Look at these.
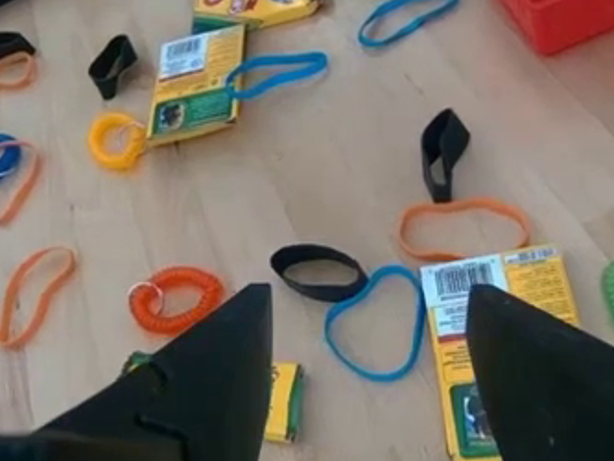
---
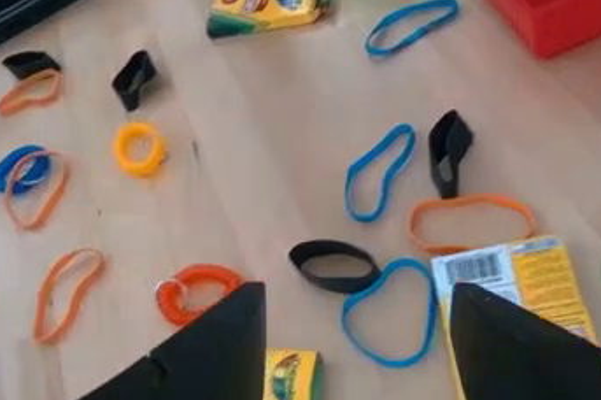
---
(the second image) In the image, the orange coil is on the left.
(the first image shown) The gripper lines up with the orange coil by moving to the left.
